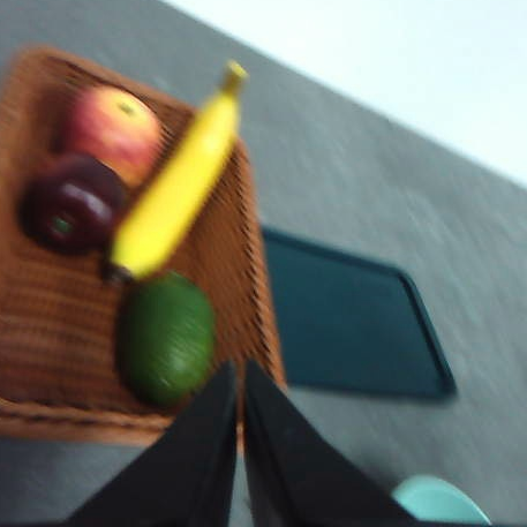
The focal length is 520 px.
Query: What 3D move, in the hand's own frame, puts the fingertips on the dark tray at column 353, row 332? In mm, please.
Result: right: 104, then down: 171, then forward: 325
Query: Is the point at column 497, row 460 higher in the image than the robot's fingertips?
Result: no
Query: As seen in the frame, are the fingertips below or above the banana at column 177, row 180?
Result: below
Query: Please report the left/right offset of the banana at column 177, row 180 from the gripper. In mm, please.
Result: left: 48
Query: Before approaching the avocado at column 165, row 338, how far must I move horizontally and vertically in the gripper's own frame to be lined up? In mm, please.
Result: left: 44, then down: 81
